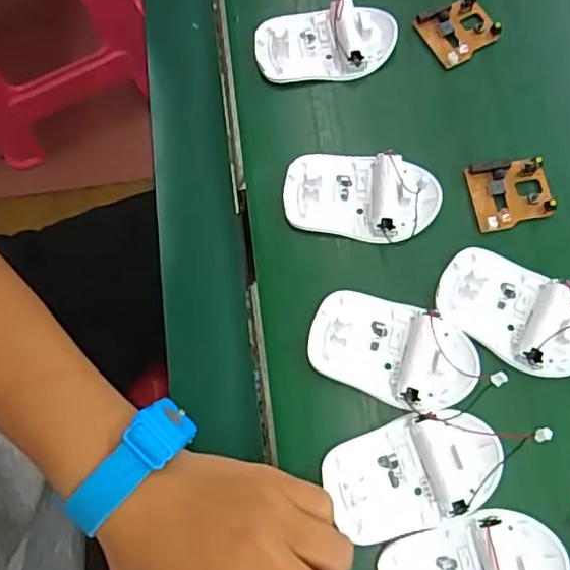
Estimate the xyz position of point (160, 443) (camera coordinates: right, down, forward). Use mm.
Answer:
(-60, 76, 299)

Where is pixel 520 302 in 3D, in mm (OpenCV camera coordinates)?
(143, 11, 361)

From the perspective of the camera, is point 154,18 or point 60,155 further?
point 60,155

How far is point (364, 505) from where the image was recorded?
335 millimetres

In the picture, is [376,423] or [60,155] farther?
[60,155]

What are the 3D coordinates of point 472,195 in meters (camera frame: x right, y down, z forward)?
(0.122, -0.058, 0.383)

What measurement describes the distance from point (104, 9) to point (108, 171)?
343mm

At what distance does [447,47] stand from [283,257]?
192 millimetres

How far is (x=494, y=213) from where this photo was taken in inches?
14.85

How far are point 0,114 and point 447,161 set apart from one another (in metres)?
1.05

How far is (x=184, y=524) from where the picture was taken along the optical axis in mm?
286

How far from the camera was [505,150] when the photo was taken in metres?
0.39

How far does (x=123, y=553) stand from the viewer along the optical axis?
293 millimetres

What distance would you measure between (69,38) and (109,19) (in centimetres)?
10.7

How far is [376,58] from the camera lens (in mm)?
413

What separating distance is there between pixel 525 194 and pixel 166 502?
0.28 meters

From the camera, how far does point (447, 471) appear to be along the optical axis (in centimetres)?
32.3

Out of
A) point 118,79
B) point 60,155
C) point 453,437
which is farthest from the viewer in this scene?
point 60,155

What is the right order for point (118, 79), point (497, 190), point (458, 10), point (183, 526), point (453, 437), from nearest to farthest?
point (183, 526) < point (453, 437) < point (497, 190) < point (458, 10) < point (118, 79)

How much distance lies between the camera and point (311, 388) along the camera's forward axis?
0.36m

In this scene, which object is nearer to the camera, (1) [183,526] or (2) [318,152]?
(1) [183,526]

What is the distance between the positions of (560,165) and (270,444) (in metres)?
0.26

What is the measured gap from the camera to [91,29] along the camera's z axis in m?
1.30
